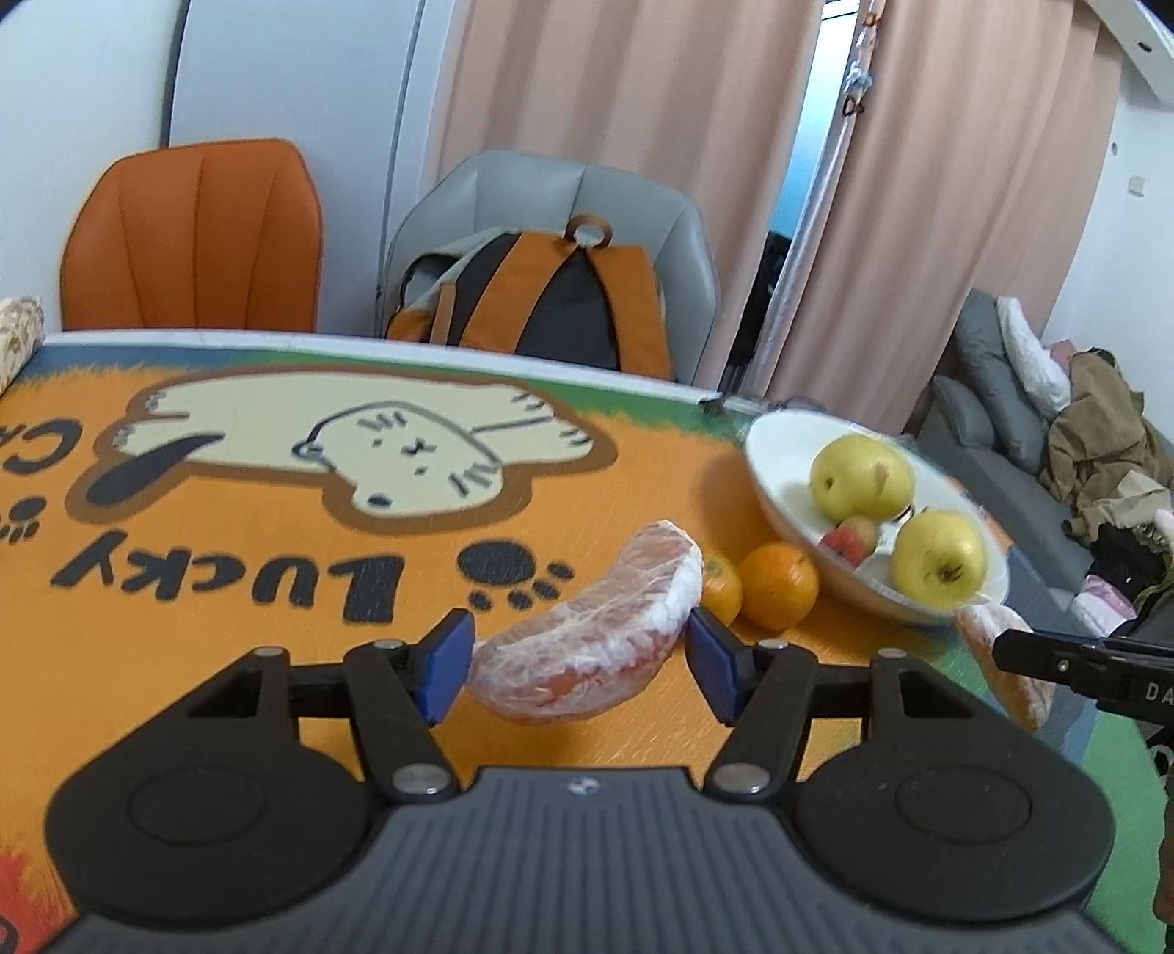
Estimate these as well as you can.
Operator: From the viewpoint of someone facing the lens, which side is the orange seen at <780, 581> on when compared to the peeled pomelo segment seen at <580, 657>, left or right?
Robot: left
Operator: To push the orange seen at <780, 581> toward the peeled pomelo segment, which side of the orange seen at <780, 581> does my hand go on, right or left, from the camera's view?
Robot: right
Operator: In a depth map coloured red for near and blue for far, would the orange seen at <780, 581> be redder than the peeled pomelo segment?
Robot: no
